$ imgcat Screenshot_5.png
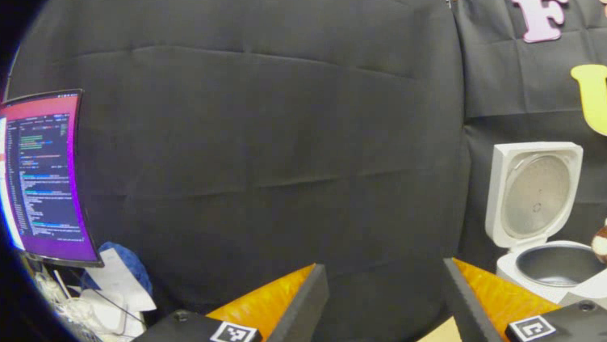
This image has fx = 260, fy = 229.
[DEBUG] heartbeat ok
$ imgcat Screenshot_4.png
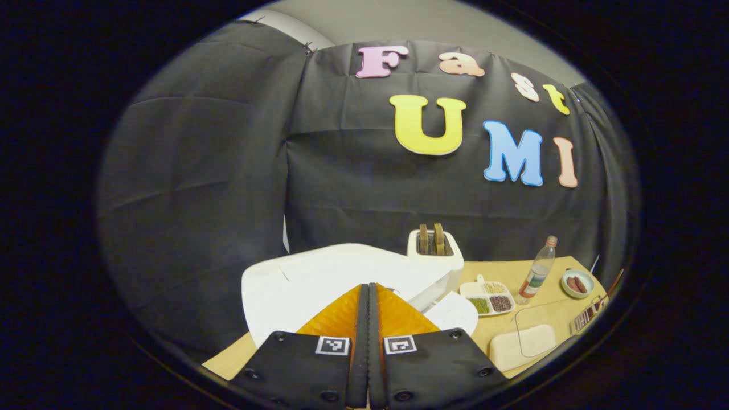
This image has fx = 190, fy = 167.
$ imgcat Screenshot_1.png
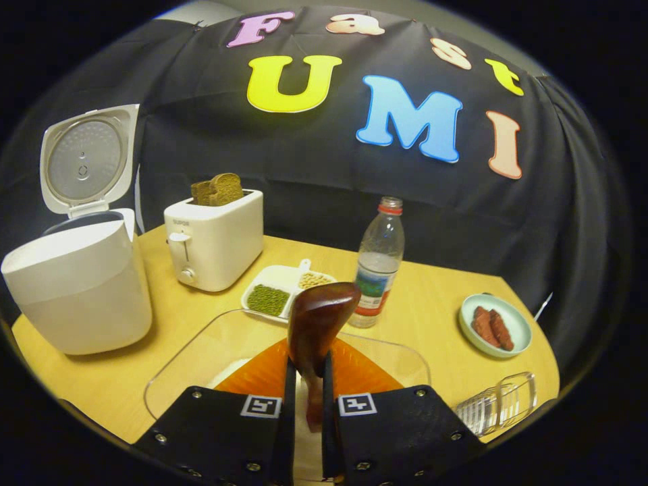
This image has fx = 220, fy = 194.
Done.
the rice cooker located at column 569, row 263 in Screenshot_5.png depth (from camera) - 32.9 centimetres
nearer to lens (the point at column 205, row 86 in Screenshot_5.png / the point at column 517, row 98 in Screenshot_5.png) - the point at column 205, row 86 in Screenshot_5.png
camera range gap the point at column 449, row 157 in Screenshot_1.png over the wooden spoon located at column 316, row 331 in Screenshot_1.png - 48.6 centimetres
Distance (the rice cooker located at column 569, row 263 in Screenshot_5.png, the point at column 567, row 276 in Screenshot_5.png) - 4.4 centimetres
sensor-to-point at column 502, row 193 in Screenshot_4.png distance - 63.1 centimetres
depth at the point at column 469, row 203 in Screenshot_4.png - 68.6 centimetres
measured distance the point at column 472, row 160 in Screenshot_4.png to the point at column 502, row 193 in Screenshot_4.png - 21.2 centimetres
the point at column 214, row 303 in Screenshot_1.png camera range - 32.4 centimetres
